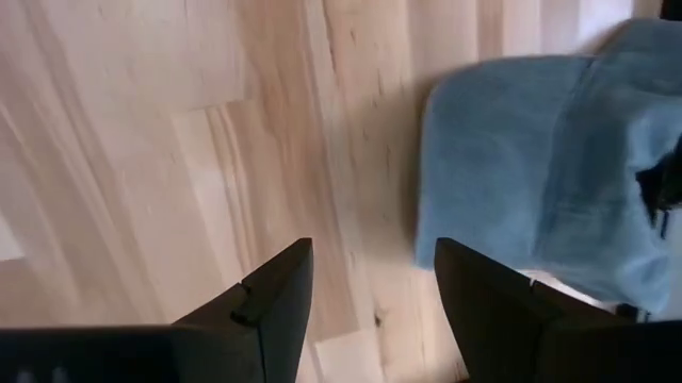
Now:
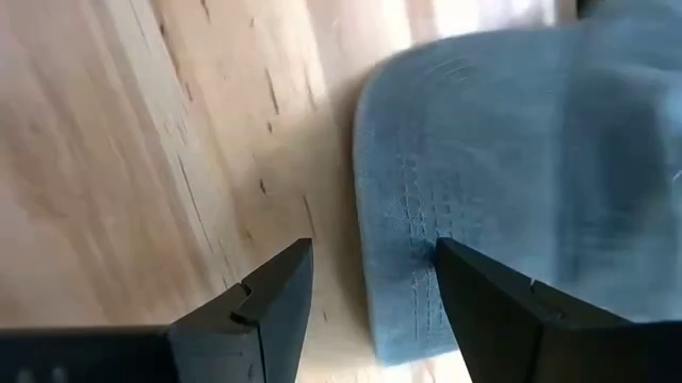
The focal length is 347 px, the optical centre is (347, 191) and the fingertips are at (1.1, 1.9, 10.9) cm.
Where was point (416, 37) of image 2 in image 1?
[481, 48]
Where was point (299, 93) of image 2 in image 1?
[395, 83]
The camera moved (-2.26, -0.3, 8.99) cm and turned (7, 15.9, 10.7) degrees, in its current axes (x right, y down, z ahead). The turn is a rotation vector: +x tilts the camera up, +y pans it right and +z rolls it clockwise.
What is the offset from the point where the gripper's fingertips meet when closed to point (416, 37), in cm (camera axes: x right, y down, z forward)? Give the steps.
In image 1: (481, 48)
Lens distortion: small
Without the rotation = (481, 48) rotated by (-7, -15.9, -10.7) degrees = (354, 90)
Parallax in x = 354 - 416 = -62 px
Pixels from centre = 354 - 347 = 7 px
Depth = (focal length · move right - pixels from centre · move ahead) / parallax = (347 · (-2.26) - 7 · 8.99) / (-62) = (-784.22 - 62.93) / (-62) = -847.15 / (-62) = 13.7 cm
Right of the camera = (x - centre x) · depth / focal length = (416 - 347) · 13.7 / 347 = 2.7 cm
Down from the camera = (y - centre y) · depth / focal length = (37 - 191) · 13.7 / 347 = -6.1 cm
From the fingertips = (right, down, depth) - fingertips = (2.7, -6.1, 13.7) - (1.1, 1.9, 10.9) = (1.6, -8.0, 2.8) cm
Would the fingertips close on that exact spot? no
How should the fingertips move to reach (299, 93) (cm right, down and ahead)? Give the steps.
In image 1: (395, 83)
Lens distortion: small
Without the rotation = (395, 83) rotated by (-7, -15.9, -10.7) degrees = (282, 129)
Parallax in y = 129 - 93 = 36 px
Pixels from centre = 129 - 191 = -62 px
Depth = (focal length · move down - pixels from centre · move ahead) / parallax = (347 · (-0.3) - (-62) · 8.99) / 36 = (-104.1 - (-557.38)) / 36 = 453.28 / 36 = 12.6 cm
Right of the camera = (x - centre x) · depth / focal length = (299 - 347) · 12.6 / 347 = -1.7 cm
Down from the camera = (y - centre y) · depth / focal length = (93 - 191) · 12.6 / 347 = -3.6 cm
From the fingertips = (right, down, depth) - fingertips = (-1.7, -3.6, 12.6) - (1.1, 1.9, 10.9) = (-2.8, -5.5, 1.7) cm
Would the fingertips close on that exact spot? no
